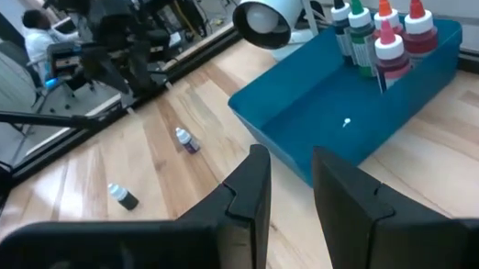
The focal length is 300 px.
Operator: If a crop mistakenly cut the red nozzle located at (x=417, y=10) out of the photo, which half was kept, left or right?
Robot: Left
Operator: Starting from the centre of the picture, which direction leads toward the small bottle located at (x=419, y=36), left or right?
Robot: Right
